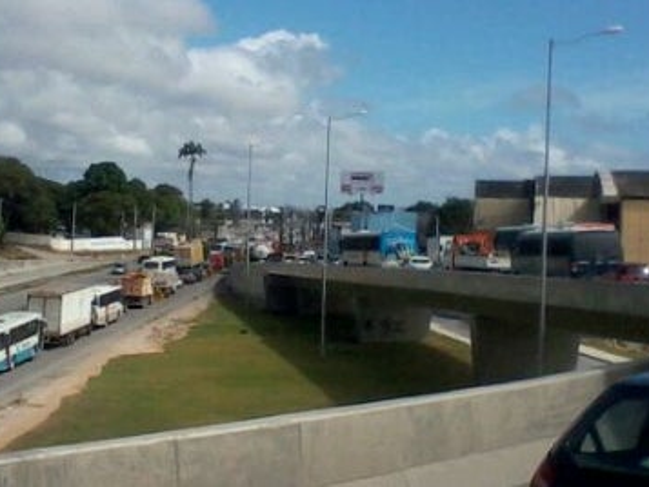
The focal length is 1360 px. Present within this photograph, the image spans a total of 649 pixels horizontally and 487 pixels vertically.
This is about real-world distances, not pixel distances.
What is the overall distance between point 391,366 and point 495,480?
50.6m

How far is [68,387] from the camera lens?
4793 centimetres

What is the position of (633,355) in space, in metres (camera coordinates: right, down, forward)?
(15.84, 5.75, 71.12)

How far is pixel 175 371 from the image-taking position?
53.8m

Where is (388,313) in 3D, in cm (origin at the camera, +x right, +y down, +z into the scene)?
(343, 379, 7397)

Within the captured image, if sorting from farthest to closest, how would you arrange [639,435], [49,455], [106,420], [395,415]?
1. [106,420]
2. [395,415]
3. [49,455]
4. [639,435]

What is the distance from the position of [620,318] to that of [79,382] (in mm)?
21278

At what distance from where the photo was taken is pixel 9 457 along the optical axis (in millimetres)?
7650

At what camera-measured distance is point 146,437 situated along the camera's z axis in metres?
8.65

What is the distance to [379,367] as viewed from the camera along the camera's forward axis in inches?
2414

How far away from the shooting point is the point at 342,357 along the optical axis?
6646cm

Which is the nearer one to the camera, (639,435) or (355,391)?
(639,435)

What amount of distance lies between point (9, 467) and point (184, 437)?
154 cm

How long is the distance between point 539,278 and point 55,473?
35.1 m

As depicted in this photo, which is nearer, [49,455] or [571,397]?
[49,455]

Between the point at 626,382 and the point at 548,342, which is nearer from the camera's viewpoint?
the point at 626,382

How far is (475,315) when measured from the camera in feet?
174

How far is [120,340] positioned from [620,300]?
36785 millimetres

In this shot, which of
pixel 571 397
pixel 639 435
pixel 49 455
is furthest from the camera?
pixel 571 397

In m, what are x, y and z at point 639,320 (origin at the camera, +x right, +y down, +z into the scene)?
(8.27, 2.04, 36.49)

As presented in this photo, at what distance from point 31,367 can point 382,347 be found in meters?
21.0

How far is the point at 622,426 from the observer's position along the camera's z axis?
674 centimetres

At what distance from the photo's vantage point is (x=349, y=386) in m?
52.4
